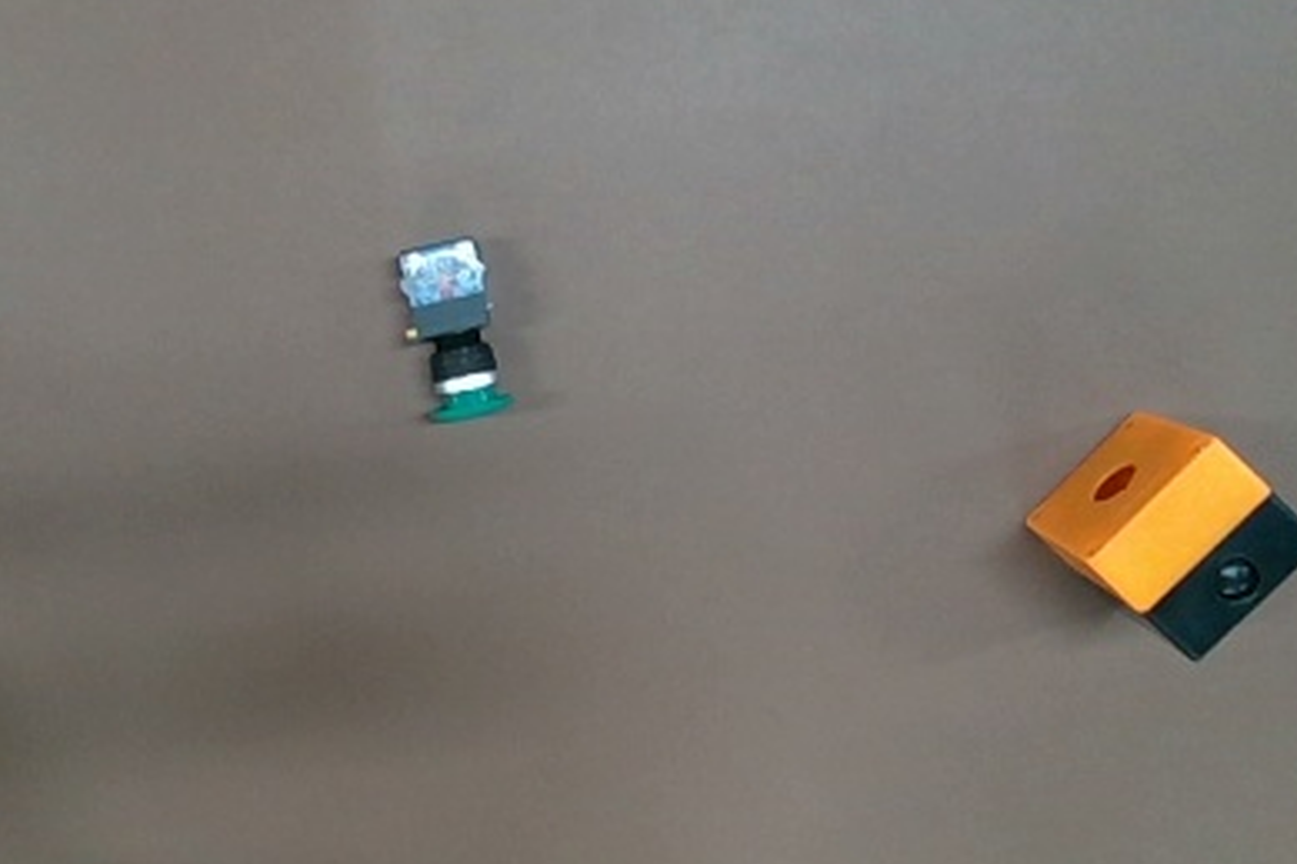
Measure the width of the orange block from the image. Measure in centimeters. 7.4 cm.
